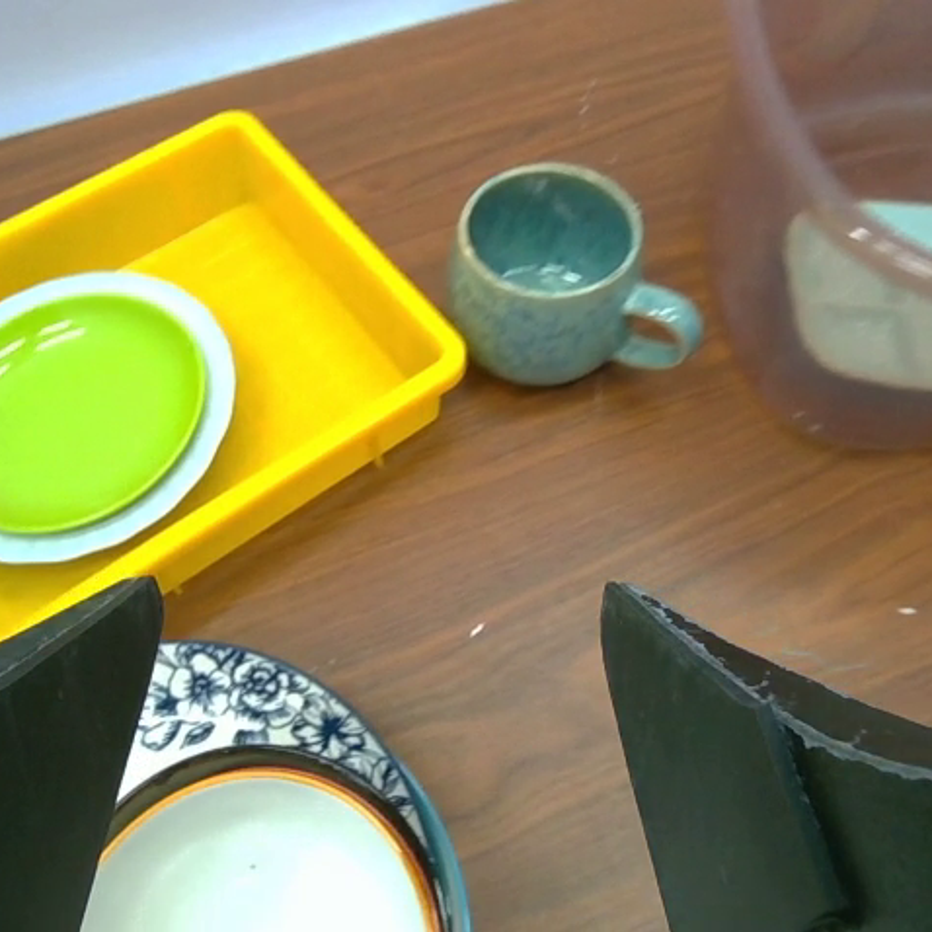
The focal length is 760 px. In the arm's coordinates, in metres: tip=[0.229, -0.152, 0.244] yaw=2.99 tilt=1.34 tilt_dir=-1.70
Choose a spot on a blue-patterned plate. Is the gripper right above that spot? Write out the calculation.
Blue-patterned plate: at (219, 697)
Spot straight below the gripper: (435, 763)
Error right in the picture ≈ -0.090 m
Error up in the picture ≈ 0.021 m
Picture right, in the arm's axes = (cos(yaw), sin(yaw)) = (cos(2.99), sin(2.99)) = (-0.989, 0.151)
Picture up, in the arm's axes = (-sin(yaw), cos(yaw)) = (-0.151, -0.989)
Move = error right × picture right + error up × picture up = -0.090 × (-0.989, 0.151) + 0.021 × (-0.151, -0.989) = (0.086, -0.034) m
Target = tip + move = (0.229, -0.152) + (0.086, -0.034) = (0.315, -0.186) m
Length of the move = √(0.086² + (-0.034)²) = 0.092 m
Lined up (within 0.02 m)? 0.092 ≥ 0.02, so no
